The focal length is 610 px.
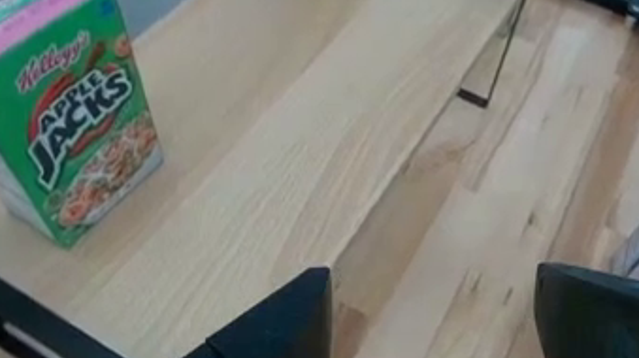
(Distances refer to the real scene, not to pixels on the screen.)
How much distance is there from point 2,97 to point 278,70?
0.191m

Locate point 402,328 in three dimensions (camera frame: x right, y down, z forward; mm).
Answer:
(64, 114, 459)

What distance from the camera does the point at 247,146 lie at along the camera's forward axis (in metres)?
0.365

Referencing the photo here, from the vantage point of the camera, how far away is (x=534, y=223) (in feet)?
1.705

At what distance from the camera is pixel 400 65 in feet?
1.345

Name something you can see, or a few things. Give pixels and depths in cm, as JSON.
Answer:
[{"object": "green cereal box", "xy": [31, 97], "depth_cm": 25.1}, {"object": "shelf", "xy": [317, 127], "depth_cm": 37.6}]

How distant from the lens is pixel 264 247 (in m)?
0.325

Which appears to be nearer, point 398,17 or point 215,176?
point 215,176

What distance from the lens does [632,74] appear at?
639 mm

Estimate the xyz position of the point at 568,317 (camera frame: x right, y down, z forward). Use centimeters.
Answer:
(3.8, 2.1, 9.0)

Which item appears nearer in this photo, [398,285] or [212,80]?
[212,80]

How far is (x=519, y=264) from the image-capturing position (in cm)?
49.4

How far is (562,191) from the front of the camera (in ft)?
1.778

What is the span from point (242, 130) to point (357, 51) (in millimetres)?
102

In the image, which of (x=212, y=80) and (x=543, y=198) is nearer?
(x=212, y=80)

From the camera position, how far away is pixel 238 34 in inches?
16.48

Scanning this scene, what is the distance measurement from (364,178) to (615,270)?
0.260 meters

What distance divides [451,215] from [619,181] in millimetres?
173
